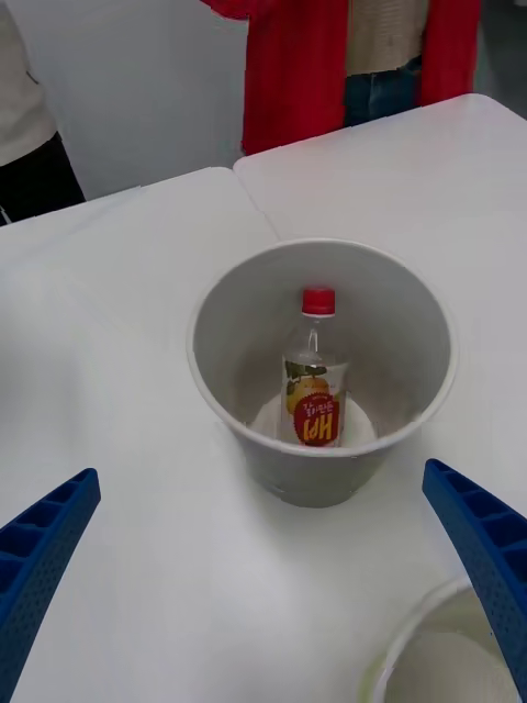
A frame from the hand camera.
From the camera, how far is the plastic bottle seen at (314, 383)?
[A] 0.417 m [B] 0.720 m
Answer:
[A]
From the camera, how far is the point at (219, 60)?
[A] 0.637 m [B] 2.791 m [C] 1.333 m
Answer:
[C]
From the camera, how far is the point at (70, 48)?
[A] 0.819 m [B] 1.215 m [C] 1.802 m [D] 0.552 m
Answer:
[B]
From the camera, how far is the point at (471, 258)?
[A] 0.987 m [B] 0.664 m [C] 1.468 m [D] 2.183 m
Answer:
[B]
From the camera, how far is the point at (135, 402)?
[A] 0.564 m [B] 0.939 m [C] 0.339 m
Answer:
[A]
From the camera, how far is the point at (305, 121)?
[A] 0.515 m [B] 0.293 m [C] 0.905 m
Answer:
[C]
